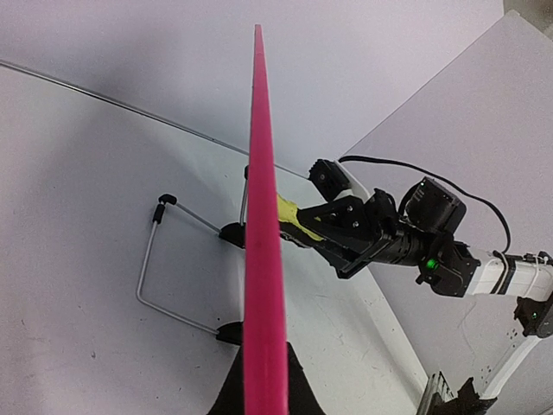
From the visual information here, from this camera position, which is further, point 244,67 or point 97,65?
point 244,67

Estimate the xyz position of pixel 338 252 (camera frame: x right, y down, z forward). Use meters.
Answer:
(0.075, 0.055, 0.311)

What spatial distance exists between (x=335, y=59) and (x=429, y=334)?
2.520 ft

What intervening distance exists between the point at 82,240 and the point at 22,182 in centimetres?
8.9

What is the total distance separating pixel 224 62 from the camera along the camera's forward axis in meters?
0.501

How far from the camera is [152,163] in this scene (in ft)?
1.329

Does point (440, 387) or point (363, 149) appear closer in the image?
point (440, 387)

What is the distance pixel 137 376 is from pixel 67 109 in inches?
13.61

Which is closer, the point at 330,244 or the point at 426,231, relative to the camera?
the point at 330,244

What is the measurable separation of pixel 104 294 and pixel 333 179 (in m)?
0.293

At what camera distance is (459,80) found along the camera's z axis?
743 millimetres

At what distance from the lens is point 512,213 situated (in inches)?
24.08

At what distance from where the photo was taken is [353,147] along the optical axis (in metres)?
0.937

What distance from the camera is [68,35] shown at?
1.063 feet

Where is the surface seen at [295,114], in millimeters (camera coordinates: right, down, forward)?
(64, -214, 699)

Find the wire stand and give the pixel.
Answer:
(162, 206)

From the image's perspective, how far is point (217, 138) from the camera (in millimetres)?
655

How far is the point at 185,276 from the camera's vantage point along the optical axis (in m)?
0.320
